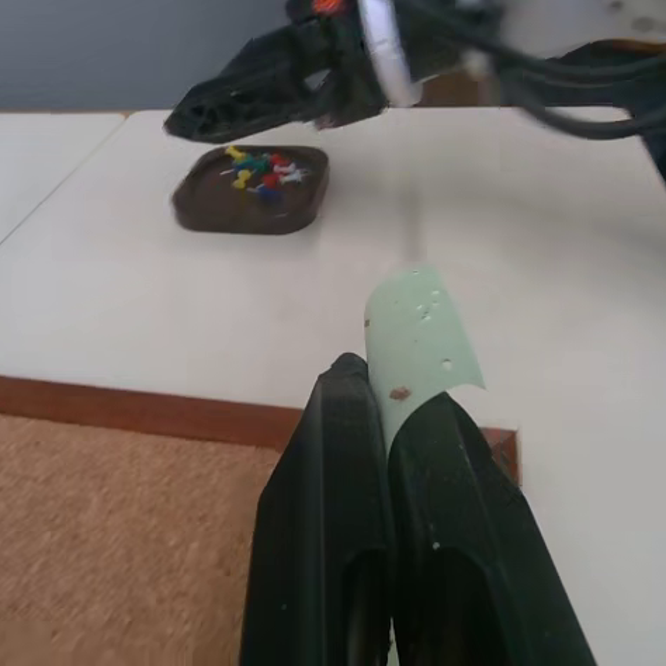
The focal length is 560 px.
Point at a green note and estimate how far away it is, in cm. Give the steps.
Pixel: (420, 337)
Endpoints: (369, 370), (467, 337)
Size in the image = √((467 - 369)² + (370 - 337)²) = 103 px
Physical size ≈ 1.6 cm
Distance from the camera = focal length · physical size / size in the image = 560 · 1.6 / 103 = 8.7 cm
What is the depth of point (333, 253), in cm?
30.9
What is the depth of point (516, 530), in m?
0.06
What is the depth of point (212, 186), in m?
0.35
